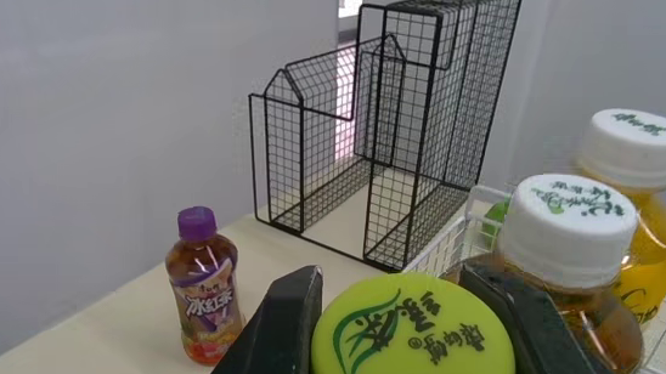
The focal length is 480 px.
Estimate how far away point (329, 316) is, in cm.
7.6
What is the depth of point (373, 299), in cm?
7.8
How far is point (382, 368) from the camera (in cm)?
6.8
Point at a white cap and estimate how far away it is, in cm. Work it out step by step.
Position in the image: (569, 227)
Edge pixels: (509, 209), (625, 251)
Apparent span = √((625 - 509)² + (251 - 209)²) = 123 px
Actual span ≈ 2.7 cm
Distance = focal length · actual span / apparent span = 480 · 2.7 / 123 = 10.5 cm
